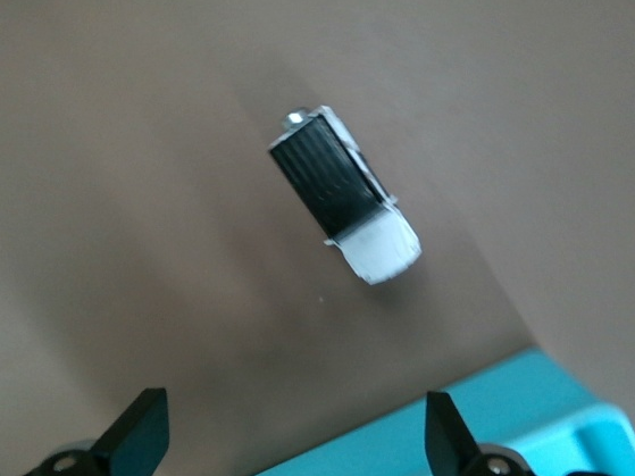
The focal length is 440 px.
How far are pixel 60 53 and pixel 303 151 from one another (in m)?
0.208

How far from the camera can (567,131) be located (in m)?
0.305

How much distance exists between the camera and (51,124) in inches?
13.50

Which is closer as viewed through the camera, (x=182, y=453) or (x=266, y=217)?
(x=266, y=217)

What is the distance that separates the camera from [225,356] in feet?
1.193

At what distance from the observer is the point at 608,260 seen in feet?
1.044

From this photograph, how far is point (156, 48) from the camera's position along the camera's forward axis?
1.065 ft

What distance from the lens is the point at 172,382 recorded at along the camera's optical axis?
373 mm

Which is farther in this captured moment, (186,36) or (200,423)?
(200,423)

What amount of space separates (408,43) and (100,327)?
33.0cm

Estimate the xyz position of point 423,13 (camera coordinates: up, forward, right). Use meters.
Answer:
(0.156, 0.302, 0.073)

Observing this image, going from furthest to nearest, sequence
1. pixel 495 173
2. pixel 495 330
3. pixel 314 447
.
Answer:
pixel 314 447, pixel 495 330, pixel 495 173

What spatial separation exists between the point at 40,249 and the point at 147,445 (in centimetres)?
29.3

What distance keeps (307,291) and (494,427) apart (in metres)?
0.161

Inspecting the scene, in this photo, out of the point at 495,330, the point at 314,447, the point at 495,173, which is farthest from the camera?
the point at 314,447

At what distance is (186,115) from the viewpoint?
331 millimetres

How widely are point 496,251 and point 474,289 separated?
1.31 inches

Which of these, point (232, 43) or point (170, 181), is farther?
point (170, 181)

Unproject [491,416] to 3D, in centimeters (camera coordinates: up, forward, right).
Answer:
(-11.7, 28.3, 11.4)

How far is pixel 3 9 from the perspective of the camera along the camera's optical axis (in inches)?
13.01

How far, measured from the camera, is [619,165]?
306mm

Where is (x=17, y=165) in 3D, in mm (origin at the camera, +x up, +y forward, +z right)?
(57, 352, -237)

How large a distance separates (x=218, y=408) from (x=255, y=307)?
0.098 metres
